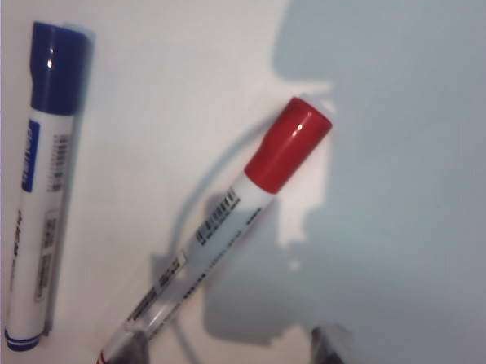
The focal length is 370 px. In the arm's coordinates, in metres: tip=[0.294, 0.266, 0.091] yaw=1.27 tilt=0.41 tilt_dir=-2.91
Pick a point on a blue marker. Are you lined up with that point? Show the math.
Blue marker: pixel (59, 50)
Going straight down, the gripper lands at: (273, 257)
Offset right in the image ~ -0.075 m
Offset up in the image ~ 0.076 m
Image right, in the arm's axes = (cos(yaw), sin(yaw)) = (cos(1.27), sin(1.27)) = (0.296, 0.955)
Image up, in the arm's axes = (-sin(yaw), cos(yaw)) = (-0.955, 0.296)
Move = offset right * image right + offset up * image up = -0.075 * (0.296, 0.955) + 0.076 * (-0.955, 0.296) = (-0.095, -0.049) m
Target = tip + move = (0.294, 0.266) + (-0.095, -0.049) = (0.199, 0.217) m
Length of the move = sqrt((-0.095)**2 + (-0.049)**2) = 0.107 m
Lined up (within 0.02 m)? 0.107 >= 0.02, so no
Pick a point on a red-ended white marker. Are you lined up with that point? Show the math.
Red-ended white marker: pixel (299, 127)
Going straight down, the gripper lands at: (273, 257)
Offset right in the image ~ 0.011 m
Offset up in the image ~ 0.052 m
Image right, in the arm's axes = (cos(yaw), sin(yaw)) = (cos(1.27), sin(1.27)) = (0.296, 0.955)
Image up, in the arm's axes = (-sin(yaw), cos(yaw)) = (-0.955, 0.296)
Move = offset right * image right + offset up * image up = 0.011 * (0.296, 0.955) + 0.052 * (-0.955, 0.296) = (-0.046, 0.026) m
Target = tip + move = (0.294, 0.266) + (-0.046, 0.026) = (0.248, 0.292) m
Length of the move = sqrt((-0.046)**2 + 0.026**2) = 0.053 m
Lined up (within 0.02 m)? 0.053 >= 0.02, so no
